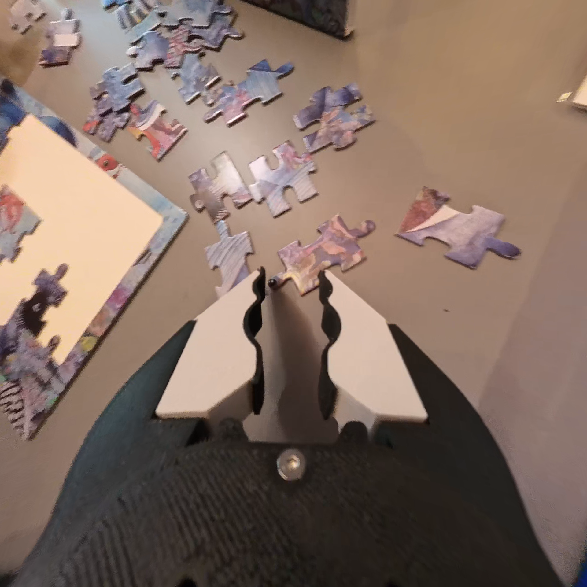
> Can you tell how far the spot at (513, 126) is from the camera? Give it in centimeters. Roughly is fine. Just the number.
14
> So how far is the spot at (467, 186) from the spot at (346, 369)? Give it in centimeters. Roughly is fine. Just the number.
14
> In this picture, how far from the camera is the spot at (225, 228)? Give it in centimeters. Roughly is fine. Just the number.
18
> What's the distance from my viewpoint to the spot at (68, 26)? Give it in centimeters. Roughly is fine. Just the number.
24
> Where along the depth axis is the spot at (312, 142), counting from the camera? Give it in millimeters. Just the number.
169
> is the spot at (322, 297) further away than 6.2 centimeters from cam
Yes.
